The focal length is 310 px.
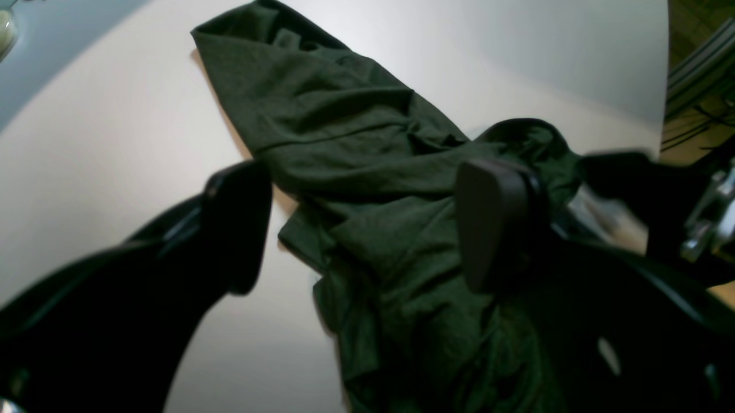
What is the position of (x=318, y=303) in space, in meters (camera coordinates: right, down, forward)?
(-0.043, 0.072, 0.241)

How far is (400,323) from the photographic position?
0.222 m

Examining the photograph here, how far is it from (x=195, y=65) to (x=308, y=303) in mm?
254

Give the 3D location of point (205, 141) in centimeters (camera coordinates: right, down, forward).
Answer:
(-14.9, -6.0, 27.6)

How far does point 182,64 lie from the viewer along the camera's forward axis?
0.300m

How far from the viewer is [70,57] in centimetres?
28.4

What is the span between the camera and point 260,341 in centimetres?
22.6

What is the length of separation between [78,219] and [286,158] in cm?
16.3

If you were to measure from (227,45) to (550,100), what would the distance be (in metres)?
0.360

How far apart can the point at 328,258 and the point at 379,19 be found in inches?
11.50

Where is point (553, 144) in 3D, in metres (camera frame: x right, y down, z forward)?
(0.182, -0.067, 0.315)

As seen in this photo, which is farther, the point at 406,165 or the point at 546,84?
the point at 546,84

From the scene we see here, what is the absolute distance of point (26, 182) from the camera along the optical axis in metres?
0.239

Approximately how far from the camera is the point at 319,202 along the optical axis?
0.261 m

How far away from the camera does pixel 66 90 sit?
0.891 feet

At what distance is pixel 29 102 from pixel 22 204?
3.81 inches

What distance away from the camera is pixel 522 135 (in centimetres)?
31.7

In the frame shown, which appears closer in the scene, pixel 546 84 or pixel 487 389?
pixel 487 389

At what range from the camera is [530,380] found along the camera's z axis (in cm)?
23.0

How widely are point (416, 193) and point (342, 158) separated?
0.071 meters
